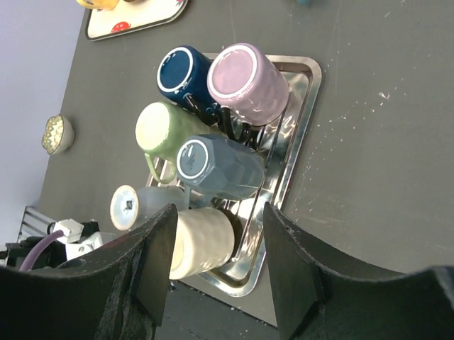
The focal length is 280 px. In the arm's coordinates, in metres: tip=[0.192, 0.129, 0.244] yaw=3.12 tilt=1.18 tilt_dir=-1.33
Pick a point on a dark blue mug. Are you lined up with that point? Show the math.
Dark blue mug: at (183, 69)
Going straight down, the gripper lands at: (323, 225)
Offset right in the picture ≈ -0.159 m
Offset up in the picture ≈ 0.223 m
Picture right, in the arm's axes = (cos(yaw), sin(yaw)) = (cos(3.12), sin(3.12)) = (-1.000, 0.022)
Picture up, in the arm's axes = (-sin(yaw), cos(yaw)) = (-0.022, -1.000)
Move = offset right * picture right + offset up * picture up = -0.159 * (-1.000, 0.022) + 0.223 * (-0.022, -1.000) = (0.154, -0.226) m
Goal = tip + move = (0.192, 0.129) + (0.154, -0.226) = (0.346, -0.097) m
Length of the move = sqrt(0.154^2 + (-0.226)^2) = 0.273 m
Lined up (within 0.02 m)? 0.273 >= 0.02, so no
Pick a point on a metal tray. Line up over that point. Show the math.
Metal tray: at (279, 139)
Going straight down, the gripper lands at: (323, 225)
Offset right in the picture ≈ -0.051 m
Offset up in the picture ≈ 0.121 m
Picture right, in the arm's axes = (cos(yaw), sin(yaw)) = (cos(3.12), sin(3.12)) = (-1.000, 0.022)
Picture up, in the arm's axes = (-sin(yaw), cos(yaw)) = (-0.022, -1.000)
Move = offset right * picture right + offset up * picture up = -0.051 * (-1.000, 0.022) + 0.121 * (-0.022, -1.000) = (0.048, -0.122) m
Goal = tip + move = (0.192, 0.129) + (0.048, -0.122) = (0.240, 0.007) m
Length of the move = sqrt(0.048^2 + (-0.122)^2) = 0.131 m
Lined up to begin with (within 0.02 m)? 0.131 >= 0.02, so no
